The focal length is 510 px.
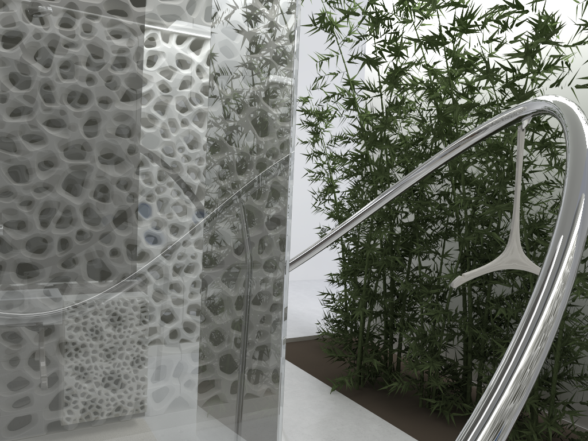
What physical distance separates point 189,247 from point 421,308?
9.06 ft

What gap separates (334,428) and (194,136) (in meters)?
2.74

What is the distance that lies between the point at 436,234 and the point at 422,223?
0.15 m

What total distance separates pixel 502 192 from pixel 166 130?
104 inches

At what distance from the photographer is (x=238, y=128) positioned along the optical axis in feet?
5.12

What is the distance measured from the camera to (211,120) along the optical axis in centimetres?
152

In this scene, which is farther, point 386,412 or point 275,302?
point 386,412

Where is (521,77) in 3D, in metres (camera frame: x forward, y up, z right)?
(3.36, 0.94, 1.50)

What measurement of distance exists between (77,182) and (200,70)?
474mm

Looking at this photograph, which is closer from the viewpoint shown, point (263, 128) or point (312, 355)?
point (263, 128)

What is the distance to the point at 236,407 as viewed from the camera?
1616 mm

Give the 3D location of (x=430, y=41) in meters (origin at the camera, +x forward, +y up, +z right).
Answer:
(3.36, 1.18, 0.90)

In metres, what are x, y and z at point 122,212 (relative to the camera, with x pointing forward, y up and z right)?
(1.40, 0.02, -0.47)

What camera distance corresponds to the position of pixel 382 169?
3916 millimetres

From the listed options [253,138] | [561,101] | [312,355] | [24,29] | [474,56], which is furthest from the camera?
[312,355]

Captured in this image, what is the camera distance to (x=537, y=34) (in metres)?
3.06

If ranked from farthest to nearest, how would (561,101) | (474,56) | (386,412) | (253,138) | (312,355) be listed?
1. (312,355)
2. (386,412)
3. (474,56)
4. (253,138)
5. (561,101)

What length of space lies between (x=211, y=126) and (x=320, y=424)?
2.76 metres

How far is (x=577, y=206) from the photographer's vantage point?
101 cm

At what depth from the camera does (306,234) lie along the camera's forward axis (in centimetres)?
987

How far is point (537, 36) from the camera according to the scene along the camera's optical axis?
122 inches

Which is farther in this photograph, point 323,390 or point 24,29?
point 323,390

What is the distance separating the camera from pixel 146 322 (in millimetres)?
1456
